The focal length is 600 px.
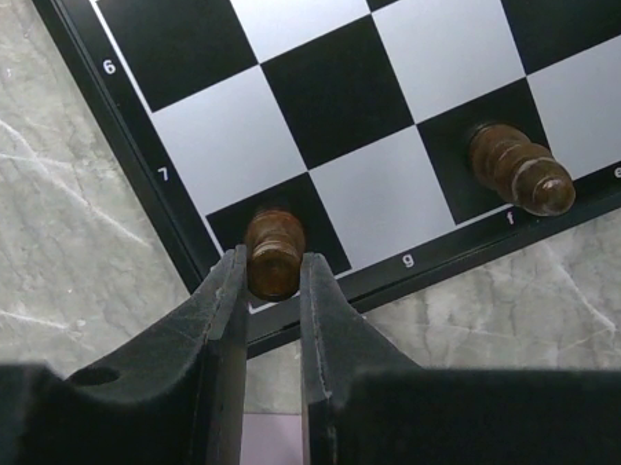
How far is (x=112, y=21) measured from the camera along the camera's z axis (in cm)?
14.9

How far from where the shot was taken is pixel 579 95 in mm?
159

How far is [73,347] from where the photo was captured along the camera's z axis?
0.20 metres

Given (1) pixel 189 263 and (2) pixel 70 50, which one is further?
(1) pixel 189 263

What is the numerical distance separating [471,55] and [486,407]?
0.14 meters

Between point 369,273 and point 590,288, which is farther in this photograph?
point 590,288

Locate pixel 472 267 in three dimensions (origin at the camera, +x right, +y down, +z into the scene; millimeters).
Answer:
(47, 10, 175)

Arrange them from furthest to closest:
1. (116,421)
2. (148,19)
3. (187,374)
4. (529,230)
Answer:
1. (529,230)
2. (148,19)
3. (187,374)
4. (116,421)

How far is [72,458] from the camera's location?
4.2 centimetres

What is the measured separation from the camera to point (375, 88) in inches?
6.16

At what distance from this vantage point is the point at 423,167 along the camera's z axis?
0.538 ft

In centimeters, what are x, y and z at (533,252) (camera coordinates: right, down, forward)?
(7.1, 0.6, 19.2)

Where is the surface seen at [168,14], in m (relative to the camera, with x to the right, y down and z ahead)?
(-0.036, -0.056, 0.149)

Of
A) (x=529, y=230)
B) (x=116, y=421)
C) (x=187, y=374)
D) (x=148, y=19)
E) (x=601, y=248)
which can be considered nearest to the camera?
(x=116, y=421)

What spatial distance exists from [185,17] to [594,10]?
105mm

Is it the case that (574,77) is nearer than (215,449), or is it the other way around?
(215,449)

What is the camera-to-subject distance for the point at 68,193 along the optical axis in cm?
18.0

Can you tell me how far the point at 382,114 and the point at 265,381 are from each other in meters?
0.10

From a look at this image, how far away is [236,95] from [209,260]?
4.8cm

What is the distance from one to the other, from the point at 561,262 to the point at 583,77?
0.205 feet

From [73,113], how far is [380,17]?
0.304ft

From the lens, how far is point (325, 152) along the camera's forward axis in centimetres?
16.2

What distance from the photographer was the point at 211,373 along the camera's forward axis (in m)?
0.08
